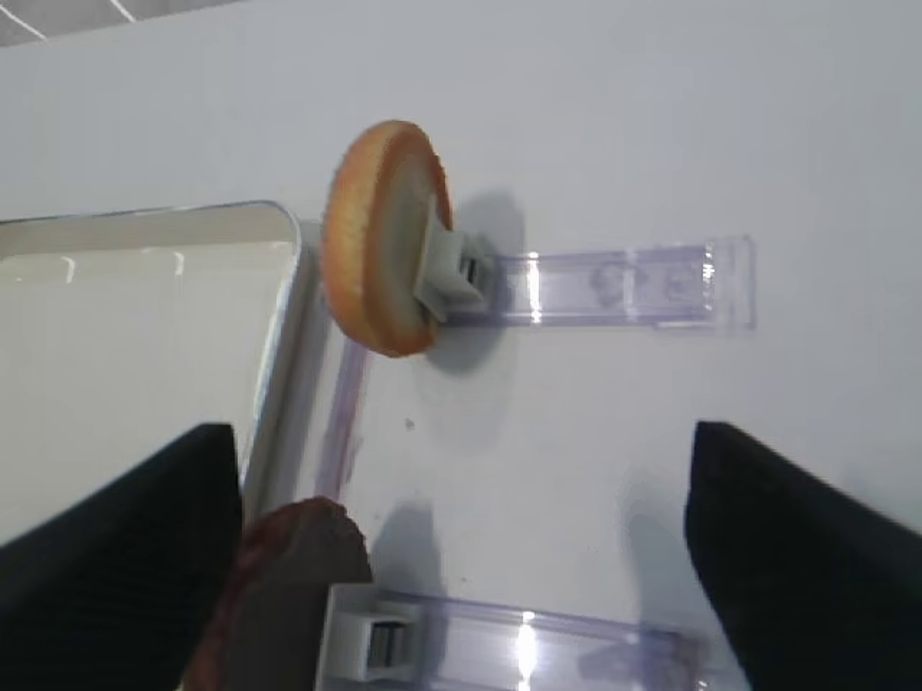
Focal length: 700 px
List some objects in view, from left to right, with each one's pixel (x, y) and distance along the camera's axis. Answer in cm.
1. white tray: [121, 334], 38.1 cm
2. dark brown toy food: [265, 631], 21.4 cm
3. toy bread slice: [383, 187], 23.6 cm
4. white plastic clip: [453, 268], 27.7 cm
5. clear plastic strip: [463, 645], 26.6 cm
6. clear plastic strip: [709, 284], 28.2 cm

